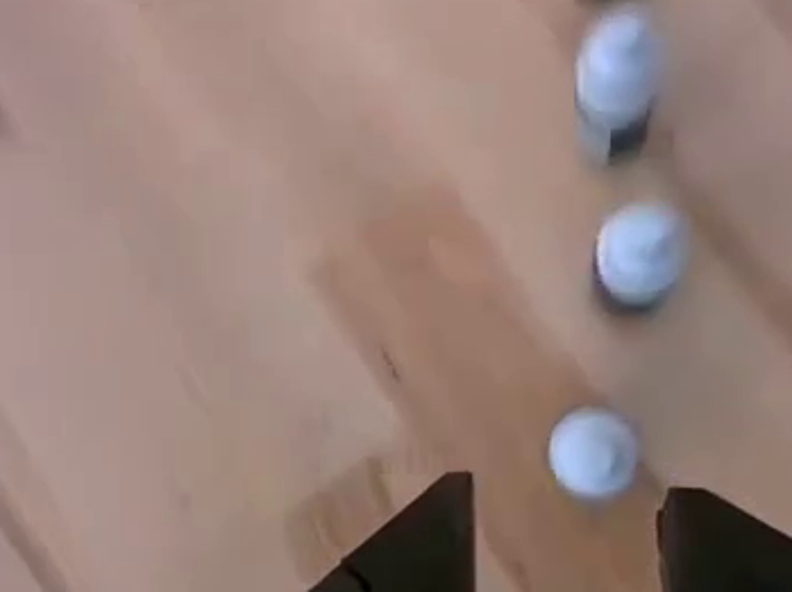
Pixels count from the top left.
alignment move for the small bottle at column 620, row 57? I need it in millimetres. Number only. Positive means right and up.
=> [+12, +66]
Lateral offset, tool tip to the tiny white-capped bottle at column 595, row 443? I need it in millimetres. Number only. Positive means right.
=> +7
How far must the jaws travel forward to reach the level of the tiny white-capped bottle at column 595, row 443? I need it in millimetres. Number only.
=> 32
